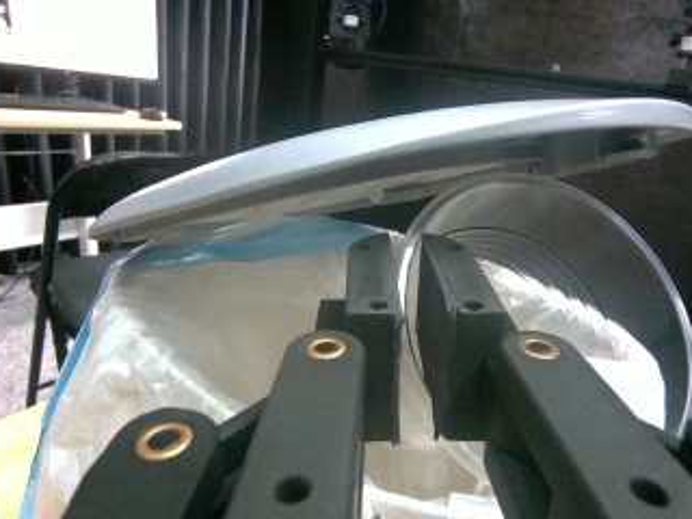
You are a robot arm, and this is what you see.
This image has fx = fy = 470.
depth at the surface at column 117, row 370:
14.4 cm
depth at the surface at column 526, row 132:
9.7 cm
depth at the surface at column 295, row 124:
149.2 cm
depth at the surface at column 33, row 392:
110.5 cm
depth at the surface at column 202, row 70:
205.3 cm
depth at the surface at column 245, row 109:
223.9 cm
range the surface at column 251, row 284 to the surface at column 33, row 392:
116.9 cm
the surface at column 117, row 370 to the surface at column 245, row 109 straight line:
226.3 cm
